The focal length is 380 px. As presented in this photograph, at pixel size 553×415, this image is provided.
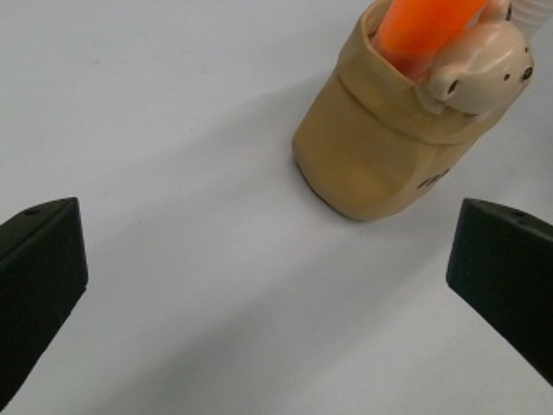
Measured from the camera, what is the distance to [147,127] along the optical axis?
196 millimetres

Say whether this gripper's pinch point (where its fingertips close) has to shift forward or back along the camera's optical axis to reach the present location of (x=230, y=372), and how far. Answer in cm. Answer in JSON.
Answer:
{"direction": "forward", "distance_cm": 3.3}

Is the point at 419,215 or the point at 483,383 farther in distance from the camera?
the point at 419,215

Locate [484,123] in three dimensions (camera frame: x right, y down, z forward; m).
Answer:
(0.077, -0.031, 0.146)

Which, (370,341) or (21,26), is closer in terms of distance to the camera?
(370,341)

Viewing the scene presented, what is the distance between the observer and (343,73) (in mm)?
154

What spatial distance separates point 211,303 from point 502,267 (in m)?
0.109

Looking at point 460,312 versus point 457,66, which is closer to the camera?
point 457,66

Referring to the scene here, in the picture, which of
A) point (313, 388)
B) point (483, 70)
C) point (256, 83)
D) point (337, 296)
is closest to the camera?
point (483, 70)

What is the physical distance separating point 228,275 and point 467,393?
113 millimetres

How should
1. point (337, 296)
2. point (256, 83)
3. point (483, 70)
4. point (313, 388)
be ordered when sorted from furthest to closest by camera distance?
point (256, 83)
point (337, 296)
point (313, 388)
point (483, 70)

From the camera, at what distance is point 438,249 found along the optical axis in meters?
0.200

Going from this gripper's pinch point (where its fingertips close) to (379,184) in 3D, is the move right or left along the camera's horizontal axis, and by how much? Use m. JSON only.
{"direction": "right", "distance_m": 0.045}

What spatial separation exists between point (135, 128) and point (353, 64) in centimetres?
11.5

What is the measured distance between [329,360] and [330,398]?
1.4cm

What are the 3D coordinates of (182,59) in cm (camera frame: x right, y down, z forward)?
(-5.8, -9.1, 22.7)

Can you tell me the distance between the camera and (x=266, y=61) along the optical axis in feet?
0.796

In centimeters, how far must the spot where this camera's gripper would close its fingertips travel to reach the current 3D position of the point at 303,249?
7.0

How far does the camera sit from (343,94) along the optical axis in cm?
15.7

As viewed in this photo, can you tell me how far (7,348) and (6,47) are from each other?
21.3cm

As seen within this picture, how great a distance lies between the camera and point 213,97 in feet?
0.711

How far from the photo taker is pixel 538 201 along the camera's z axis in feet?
0.769

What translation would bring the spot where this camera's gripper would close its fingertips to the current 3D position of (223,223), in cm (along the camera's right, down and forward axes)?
(-2.4, 0.0, 6.4)

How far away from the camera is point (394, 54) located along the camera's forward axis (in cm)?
13.8

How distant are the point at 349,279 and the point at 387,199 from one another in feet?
0.133

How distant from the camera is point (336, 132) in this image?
16.7 cm

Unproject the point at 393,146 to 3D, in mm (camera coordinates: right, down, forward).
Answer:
(45, -24, 153)
